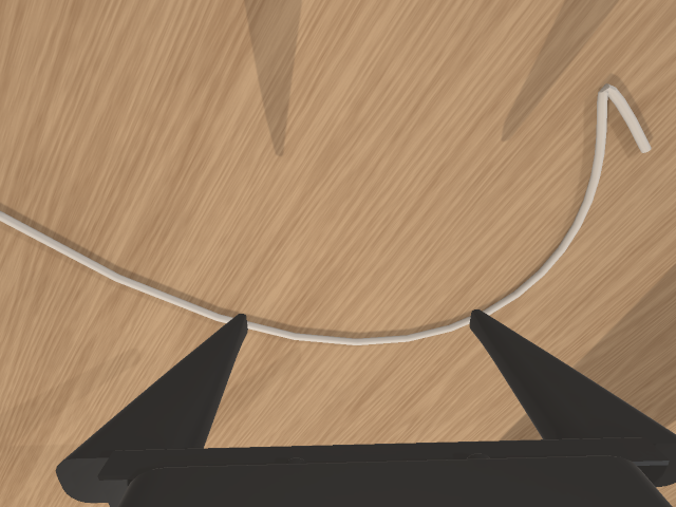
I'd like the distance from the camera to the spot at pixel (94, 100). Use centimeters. I'd estimate 12.9 centimeters.
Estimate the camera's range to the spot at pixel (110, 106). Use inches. I'd estimate 5.1 inches.
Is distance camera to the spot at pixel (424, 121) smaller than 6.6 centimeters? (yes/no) no
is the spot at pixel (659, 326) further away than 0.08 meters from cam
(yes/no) yes
